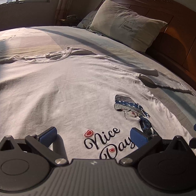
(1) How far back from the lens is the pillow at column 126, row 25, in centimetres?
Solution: about 73 cm
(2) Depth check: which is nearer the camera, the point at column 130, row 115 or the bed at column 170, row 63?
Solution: the point at column 130, row 115
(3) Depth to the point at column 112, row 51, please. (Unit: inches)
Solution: about 21 in
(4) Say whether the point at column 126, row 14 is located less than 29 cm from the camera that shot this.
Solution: nope
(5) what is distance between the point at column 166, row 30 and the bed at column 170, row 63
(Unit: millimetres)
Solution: about 294 mm
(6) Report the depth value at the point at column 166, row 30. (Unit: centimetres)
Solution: about 68 cm
